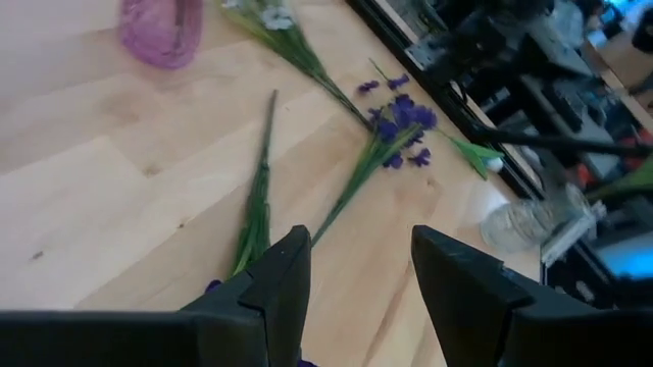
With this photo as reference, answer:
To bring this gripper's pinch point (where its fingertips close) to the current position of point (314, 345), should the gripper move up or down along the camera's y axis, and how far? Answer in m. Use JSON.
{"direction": "down", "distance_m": 0.110}

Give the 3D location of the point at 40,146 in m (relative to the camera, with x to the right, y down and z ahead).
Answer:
(-0.197, -0.028, 0.223)

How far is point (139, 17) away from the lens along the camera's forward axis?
0.901 ft

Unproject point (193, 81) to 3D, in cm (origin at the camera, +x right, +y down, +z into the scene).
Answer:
(-13.5, -10.5, 32.6)

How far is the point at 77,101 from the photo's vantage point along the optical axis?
0.252 meters

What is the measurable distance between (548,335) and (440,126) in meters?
0.598

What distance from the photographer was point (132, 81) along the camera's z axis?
288 millimetres

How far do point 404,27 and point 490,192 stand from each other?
16.14 inches

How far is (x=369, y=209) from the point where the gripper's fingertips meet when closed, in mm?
280

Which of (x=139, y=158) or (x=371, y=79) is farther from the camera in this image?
(x=371, y=79)

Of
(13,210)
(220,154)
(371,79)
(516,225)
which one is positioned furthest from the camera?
(371,79)

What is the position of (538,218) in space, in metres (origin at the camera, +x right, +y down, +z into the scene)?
(0.296, 0.045, 0.465)

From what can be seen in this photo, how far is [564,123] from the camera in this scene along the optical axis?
0.917m

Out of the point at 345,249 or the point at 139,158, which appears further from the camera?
the point at 345,249

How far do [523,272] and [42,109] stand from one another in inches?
24.57

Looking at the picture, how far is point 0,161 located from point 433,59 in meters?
0.676

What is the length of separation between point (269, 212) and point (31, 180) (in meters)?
0.164

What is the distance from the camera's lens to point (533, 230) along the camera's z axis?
0.465 meters

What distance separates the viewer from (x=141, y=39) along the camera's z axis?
0.288 m

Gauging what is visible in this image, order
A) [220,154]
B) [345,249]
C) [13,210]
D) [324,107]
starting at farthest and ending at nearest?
1. [324,107]
2. [345,249]
3. [220,154]
4. [13,210]

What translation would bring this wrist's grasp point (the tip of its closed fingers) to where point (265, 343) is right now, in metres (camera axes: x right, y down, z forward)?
(-0.022, 0.010, -0.049)

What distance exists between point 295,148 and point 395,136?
13.7 cm

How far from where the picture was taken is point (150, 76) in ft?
0.986

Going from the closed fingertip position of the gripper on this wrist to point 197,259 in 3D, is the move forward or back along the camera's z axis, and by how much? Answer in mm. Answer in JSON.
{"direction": "forward", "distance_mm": 138}

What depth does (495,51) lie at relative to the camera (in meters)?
0.550

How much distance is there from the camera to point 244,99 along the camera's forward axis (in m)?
0.356

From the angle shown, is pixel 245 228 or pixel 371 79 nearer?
pixel 245 228
